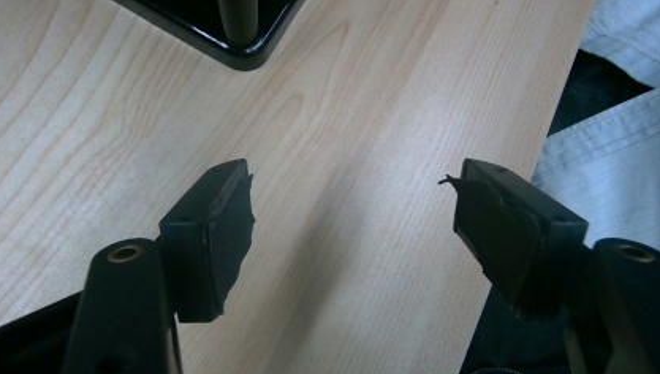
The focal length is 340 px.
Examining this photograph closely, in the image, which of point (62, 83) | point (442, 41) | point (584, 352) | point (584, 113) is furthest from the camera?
point (584, 113)

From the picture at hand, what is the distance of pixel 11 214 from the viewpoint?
13.8 centimetres

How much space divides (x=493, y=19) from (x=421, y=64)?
0.056m

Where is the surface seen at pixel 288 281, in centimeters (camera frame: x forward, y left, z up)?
(15.2, 1.8, -4.2)

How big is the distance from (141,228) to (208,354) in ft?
0.195

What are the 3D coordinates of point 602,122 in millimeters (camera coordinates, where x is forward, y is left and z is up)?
(253, -202, 48)

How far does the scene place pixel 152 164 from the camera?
151 millimetres

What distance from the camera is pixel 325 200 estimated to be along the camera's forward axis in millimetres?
161

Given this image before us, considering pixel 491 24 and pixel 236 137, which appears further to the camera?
pixel 491 24

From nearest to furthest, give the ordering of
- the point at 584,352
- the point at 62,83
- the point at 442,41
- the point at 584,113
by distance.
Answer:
the point at 584,352, the point at 62,83, the point at 442,41, the point at 584,113

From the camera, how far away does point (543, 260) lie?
0.231 feet

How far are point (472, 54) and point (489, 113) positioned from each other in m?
0.035

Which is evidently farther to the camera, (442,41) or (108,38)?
(442,41)

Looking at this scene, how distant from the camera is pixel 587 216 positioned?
245mm

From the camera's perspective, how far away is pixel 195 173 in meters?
0.153

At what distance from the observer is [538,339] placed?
26.2 cm

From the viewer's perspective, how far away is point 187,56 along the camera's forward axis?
0.532 feet

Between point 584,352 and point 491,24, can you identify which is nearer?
point 584,352

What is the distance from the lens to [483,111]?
185 mm

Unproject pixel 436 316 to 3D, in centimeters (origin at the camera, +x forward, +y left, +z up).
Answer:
(16.0, -5.0, -6.0)

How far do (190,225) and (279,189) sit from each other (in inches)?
3.48

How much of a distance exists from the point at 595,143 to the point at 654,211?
0.196 feet

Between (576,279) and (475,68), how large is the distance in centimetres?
14.8
